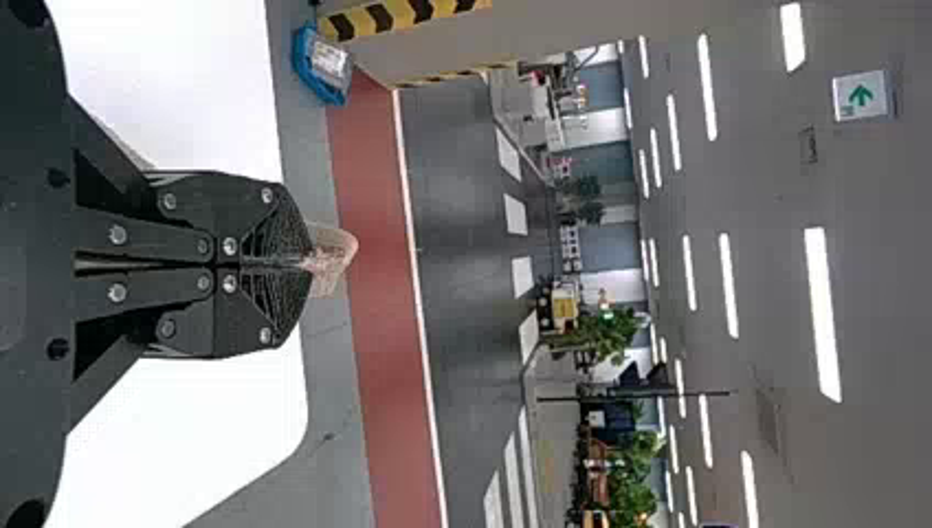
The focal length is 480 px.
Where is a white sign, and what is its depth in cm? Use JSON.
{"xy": [858, 91], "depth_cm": 242.2}
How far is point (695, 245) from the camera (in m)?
7.45
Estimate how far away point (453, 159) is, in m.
4.31
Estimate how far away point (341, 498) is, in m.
1.97
